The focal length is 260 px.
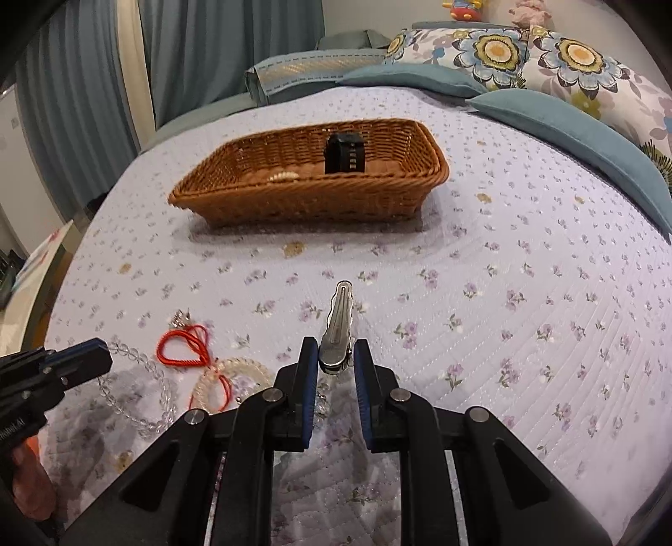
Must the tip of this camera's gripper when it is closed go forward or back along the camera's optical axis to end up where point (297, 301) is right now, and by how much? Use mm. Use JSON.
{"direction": "forward", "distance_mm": 61}

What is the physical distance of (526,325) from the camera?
0.474 ft

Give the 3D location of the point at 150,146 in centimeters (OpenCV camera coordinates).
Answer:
(-94.9, -68.5, 94.1)

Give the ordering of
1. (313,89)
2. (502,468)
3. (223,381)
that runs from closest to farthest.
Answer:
(502,468) < (223,381) < (313,89)

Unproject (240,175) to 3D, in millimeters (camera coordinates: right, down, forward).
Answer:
(-142, -157, 349)

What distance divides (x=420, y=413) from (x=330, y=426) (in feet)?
0.240

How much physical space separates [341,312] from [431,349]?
0.062 meters

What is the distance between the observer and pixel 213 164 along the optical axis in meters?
0.297

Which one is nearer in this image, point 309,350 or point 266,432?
point 266,432

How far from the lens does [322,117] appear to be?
1.857ft

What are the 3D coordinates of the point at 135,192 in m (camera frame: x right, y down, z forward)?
(-0.427, -0.187, 0.408)

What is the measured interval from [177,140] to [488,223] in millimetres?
943

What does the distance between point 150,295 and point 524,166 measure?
568 millimetres

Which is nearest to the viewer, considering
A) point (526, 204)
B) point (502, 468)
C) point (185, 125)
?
point (502, 468)

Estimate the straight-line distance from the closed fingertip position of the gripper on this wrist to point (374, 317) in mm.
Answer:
51

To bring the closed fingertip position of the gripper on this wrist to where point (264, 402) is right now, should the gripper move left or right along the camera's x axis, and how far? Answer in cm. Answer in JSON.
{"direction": "left", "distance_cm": 2.4}

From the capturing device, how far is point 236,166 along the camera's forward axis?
342mm

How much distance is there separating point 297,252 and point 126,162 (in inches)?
91.27

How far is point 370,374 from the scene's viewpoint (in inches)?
3.68

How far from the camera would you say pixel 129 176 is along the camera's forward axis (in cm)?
52.9

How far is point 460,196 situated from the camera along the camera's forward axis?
0.262m

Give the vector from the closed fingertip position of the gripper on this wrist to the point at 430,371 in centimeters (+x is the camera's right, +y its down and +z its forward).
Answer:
(5.5, 1.8, 0.9)

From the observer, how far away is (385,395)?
0.268 feet

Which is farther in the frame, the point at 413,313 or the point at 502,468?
the point at 413,313

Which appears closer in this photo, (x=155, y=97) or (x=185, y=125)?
(x=185, y=125)

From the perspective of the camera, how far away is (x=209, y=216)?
25.3 centimetres

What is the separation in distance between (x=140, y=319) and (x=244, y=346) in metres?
0.116
